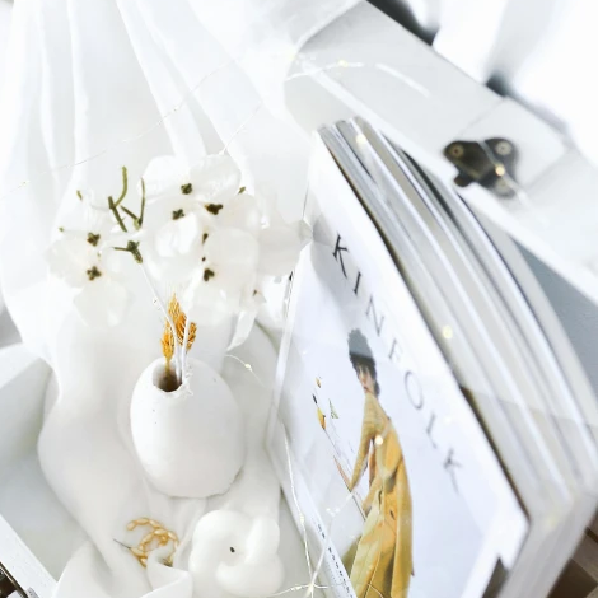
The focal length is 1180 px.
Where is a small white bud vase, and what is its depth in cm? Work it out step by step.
Position in the image: (187, 430)
Endpoints: (162, 358), (209, 495)
Span in pixels = sqrt((209 - 162)**2 + (495 - 358)**2) = 145 px
Real span ~ 7.1 cm
Distance = focal length * real span / span in pixels = 1180 * 7.1 / 145 = 57.8 cm
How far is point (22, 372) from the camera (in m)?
0.648
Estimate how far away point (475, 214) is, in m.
0.447
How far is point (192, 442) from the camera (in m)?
0.577
